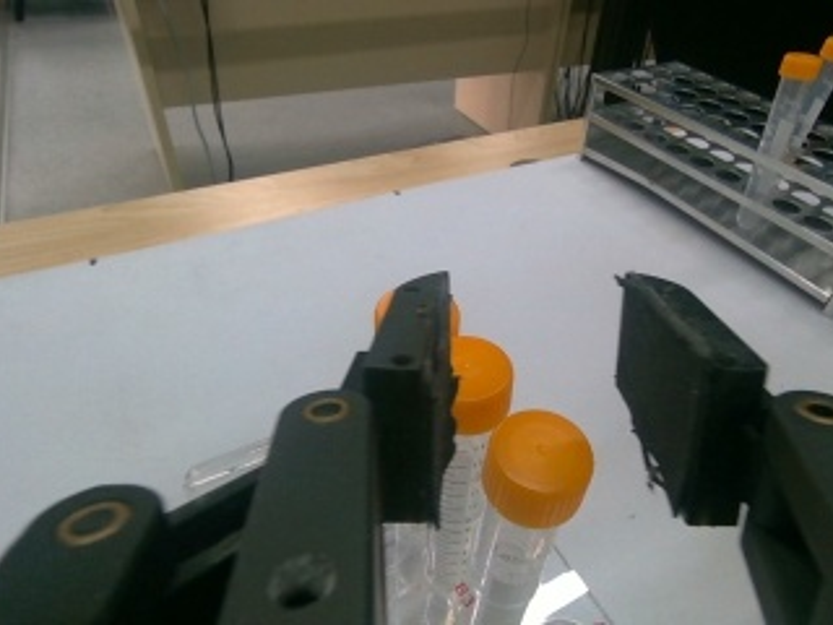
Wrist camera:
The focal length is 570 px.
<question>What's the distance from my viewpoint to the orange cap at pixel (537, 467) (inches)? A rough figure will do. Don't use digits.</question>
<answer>four inches</answer>
